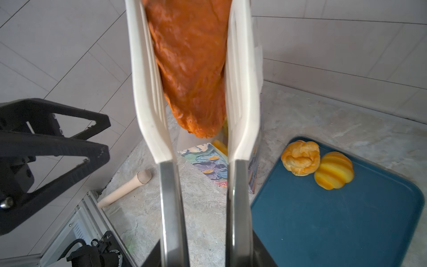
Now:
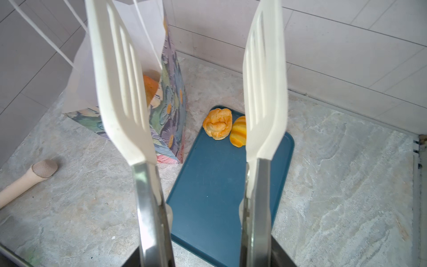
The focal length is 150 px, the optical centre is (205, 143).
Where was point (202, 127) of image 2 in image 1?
[279, 159]
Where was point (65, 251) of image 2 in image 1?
[150, 248]
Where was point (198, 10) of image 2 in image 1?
[285, 40]
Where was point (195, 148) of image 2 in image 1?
[270, 180]
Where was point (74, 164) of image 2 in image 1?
hidden
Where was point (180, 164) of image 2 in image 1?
[252, 195]
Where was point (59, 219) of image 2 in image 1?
[148, 220]
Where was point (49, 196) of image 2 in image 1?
[144, 198]
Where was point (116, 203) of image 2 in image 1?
[190, 218]
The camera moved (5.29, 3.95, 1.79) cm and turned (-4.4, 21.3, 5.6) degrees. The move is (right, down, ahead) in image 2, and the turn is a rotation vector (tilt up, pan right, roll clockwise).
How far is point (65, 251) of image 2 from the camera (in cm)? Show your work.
In image 1: (150, 248)
Lens distortion: small, but non-square pixels can throw off triangulation
Depth ~ 38.1 cm
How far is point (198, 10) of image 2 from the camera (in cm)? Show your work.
In image 1: (285, 40)
Lens distortion: small, but non-square pixels can throw off triangulation
Depth ~ 43.4 cm
